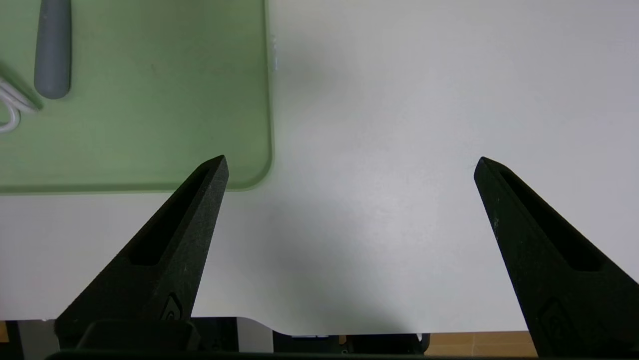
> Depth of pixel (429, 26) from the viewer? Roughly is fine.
Roughly 12 inches.
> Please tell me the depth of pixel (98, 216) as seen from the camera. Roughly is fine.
Roughly 13 inches.
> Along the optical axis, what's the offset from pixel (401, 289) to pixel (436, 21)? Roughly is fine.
Roughly -2 inches.
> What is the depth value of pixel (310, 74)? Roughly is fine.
Roughly 12 inches.
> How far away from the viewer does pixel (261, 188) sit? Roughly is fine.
Roughly 13 inches.
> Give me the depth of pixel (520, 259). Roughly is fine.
Roughly 4 inches.
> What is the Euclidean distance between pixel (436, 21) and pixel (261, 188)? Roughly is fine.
Roughly 9 inches.
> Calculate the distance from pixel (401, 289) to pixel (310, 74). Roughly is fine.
Roughly 9 inches.
